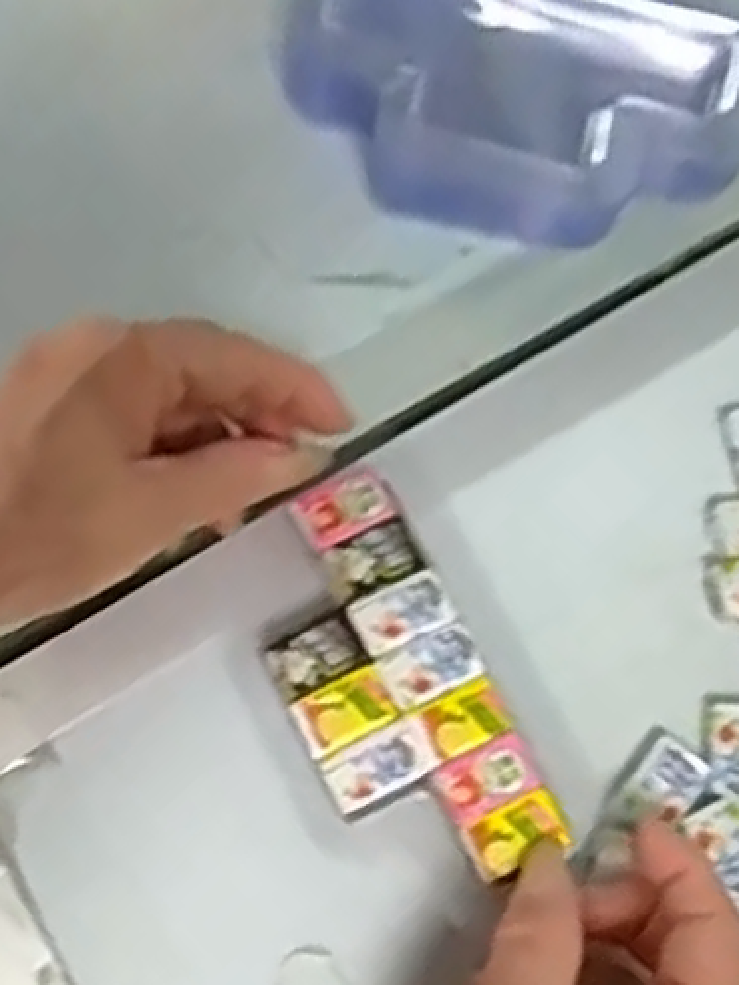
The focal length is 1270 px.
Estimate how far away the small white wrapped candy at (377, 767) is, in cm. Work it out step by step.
Endpoints: (328, 793), (429, 741)
Physical span ≈ 3.1 cm
Span in the image = √((429 - 328)² + (793 - 741)²) = 114 px
Depth = focal length · physical span / span in the image = 1270 · 3.1 / 114 = 34.5 cm
